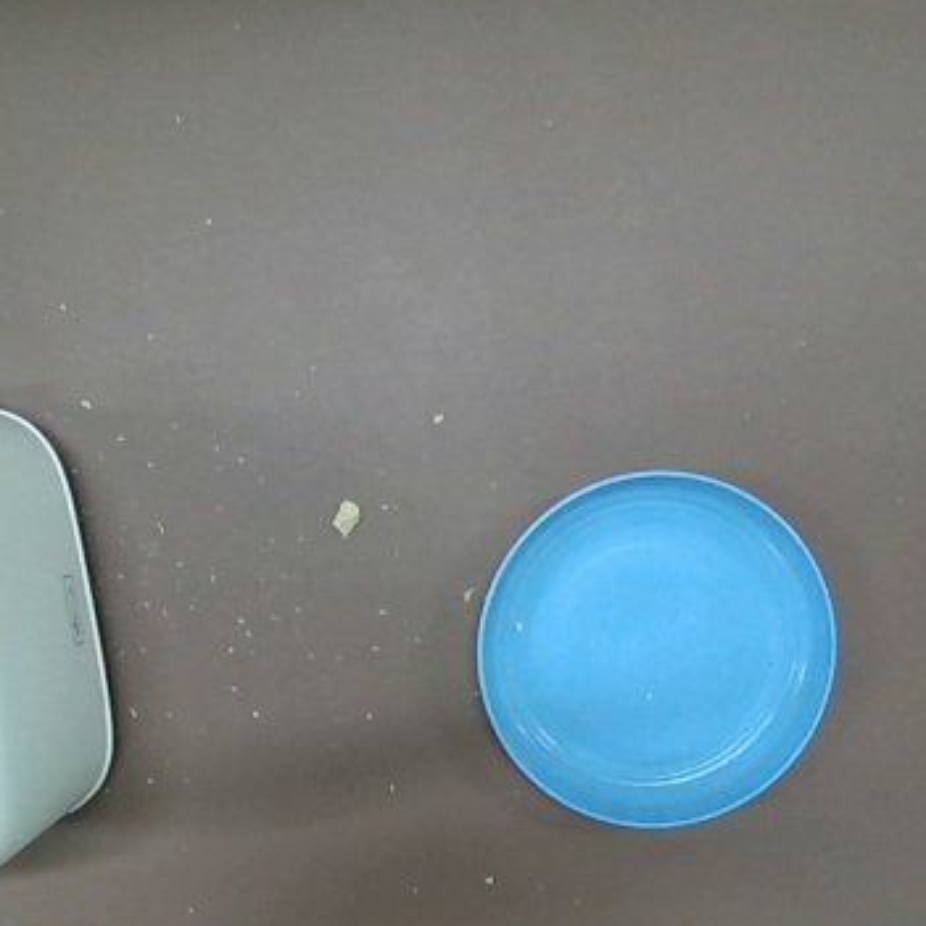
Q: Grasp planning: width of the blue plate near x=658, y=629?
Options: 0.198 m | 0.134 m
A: 0.198 m
